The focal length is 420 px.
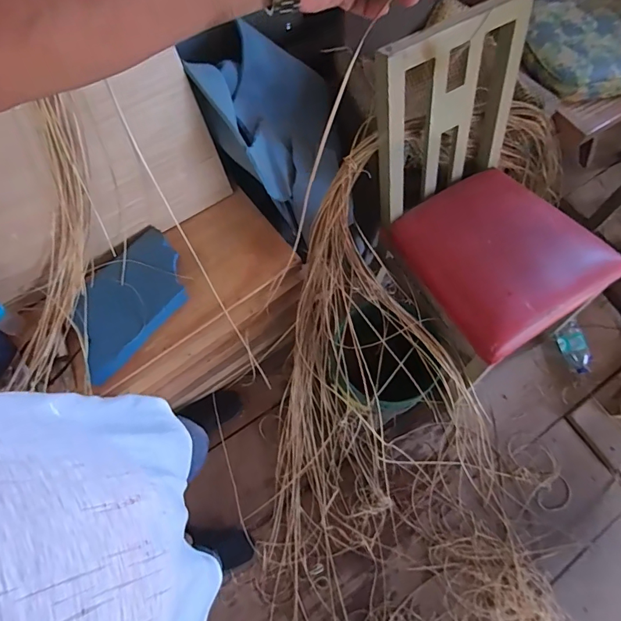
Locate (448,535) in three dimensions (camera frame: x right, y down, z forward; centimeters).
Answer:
(39.7, 64.9, 121.1)

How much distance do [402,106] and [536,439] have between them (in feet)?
3.554

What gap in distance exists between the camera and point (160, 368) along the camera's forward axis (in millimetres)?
1091

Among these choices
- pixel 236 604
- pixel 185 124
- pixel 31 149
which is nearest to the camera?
pixel 31 149

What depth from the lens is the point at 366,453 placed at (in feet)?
4.181

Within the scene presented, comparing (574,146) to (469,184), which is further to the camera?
(574,146)

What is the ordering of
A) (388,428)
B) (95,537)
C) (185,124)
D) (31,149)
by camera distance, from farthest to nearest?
(388,428), (185,124), (31,149), (95,537)

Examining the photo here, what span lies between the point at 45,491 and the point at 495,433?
1.346 metres

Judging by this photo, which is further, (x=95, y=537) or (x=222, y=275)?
(x=222, y=275)

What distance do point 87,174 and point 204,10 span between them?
0.806 meters

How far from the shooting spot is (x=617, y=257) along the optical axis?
3.623 ft

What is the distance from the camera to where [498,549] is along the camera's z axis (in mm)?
1192

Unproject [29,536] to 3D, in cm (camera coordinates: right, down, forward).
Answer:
(-16.1, 12.9, 24.0)

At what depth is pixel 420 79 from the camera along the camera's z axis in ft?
3.112

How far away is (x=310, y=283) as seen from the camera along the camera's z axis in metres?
1.141

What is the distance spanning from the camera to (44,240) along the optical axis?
1017mm

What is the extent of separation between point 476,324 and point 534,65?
869 millimetres

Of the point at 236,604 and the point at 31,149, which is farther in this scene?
the point at 236,604

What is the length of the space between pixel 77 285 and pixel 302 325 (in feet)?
1.978

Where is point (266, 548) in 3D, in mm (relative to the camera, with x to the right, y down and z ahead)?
(-126, 673, 1187)

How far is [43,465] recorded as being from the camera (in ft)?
0.916

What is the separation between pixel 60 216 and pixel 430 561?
1.336 metres

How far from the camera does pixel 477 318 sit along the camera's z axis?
1003 mm
